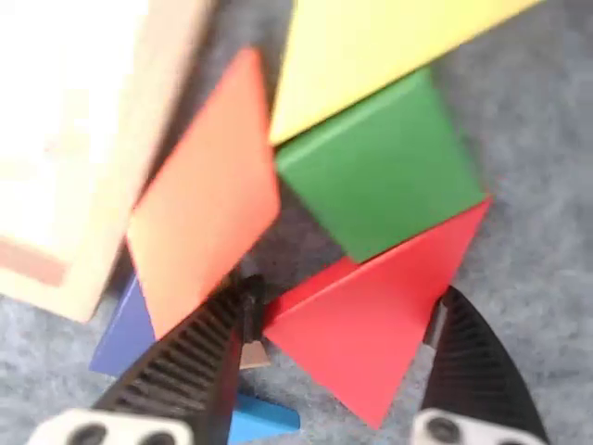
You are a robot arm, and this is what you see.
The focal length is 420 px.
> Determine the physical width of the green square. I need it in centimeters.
3.3 cm
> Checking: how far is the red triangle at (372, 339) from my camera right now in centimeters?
11.7 cm
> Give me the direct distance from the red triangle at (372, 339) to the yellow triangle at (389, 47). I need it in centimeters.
7.7 cm
